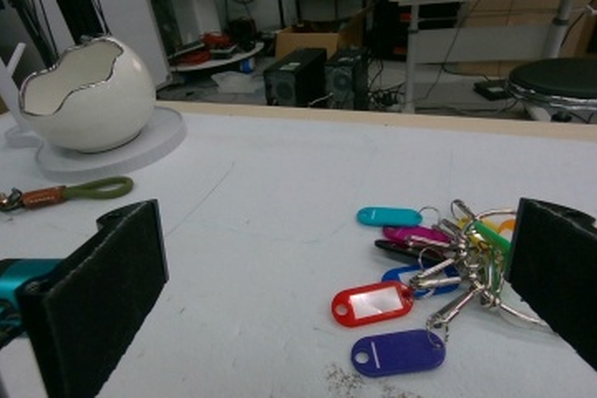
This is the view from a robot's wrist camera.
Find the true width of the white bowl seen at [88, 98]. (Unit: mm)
~122 millimeters
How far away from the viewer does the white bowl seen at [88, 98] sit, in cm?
~33.5 centimeters
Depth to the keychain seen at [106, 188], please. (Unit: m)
~0.352 meters
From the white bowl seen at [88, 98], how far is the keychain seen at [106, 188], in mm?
~86 millimeters
